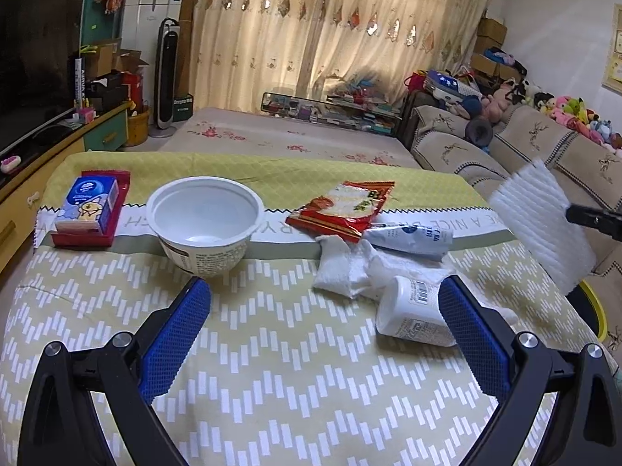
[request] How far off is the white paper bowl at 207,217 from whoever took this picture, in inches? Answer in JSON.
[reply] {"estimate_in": 9.1}
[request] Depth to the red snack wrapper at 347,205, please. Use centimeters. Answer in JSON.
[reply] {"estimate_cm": 28.7}
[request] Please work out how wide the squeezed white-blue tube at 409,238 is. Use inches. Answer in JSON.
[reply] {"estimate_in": 1.1}
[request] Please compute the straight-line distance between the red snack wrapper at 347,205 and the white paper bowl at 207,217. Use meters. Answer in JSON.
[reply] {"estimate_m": 0.137}
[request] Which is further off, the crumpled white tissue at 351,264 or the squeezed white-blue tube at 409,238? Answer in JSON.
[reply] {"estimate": "squeezed white-blue tube"}
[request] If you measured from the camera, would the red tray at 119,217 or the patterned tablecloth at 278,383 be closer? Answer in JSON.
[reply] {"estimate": "patterned tablecloth"}
